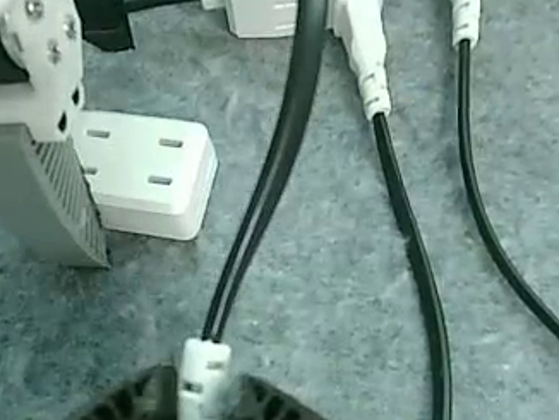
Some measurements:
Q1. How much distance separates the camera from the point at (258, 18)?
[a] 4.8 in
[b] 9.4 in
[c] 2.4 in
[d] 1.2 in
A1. [b]

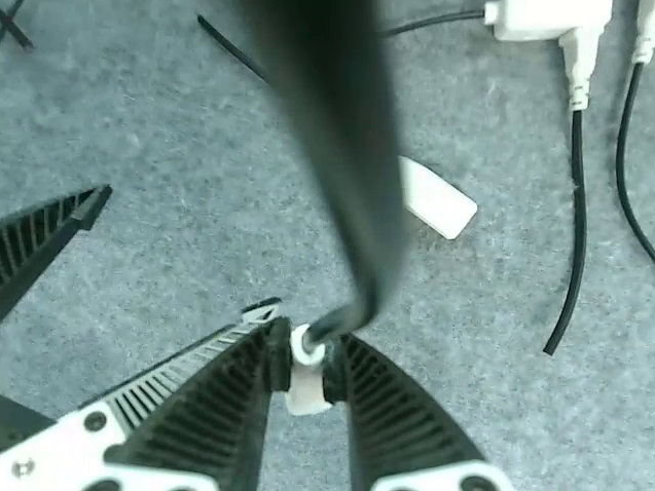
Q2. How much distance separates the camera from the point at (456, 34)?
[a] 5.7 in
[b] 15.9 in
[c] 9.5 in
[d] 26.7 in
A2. [c]

